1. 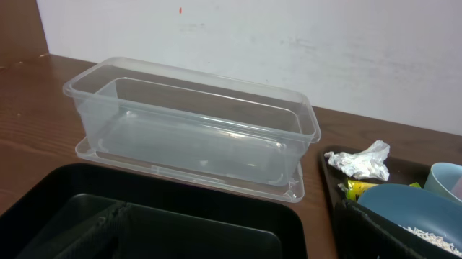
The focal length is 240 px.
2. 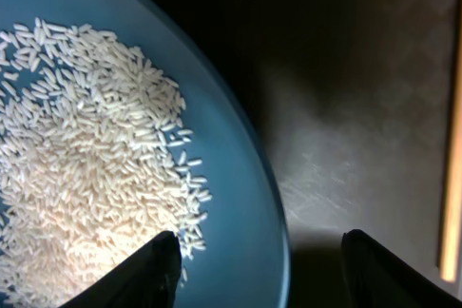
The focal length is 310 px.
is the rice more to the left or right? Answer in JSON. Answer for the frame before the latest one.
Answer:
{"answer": "right"}
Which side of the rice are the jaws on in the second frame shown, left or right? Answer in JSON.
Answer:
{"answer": "right"}
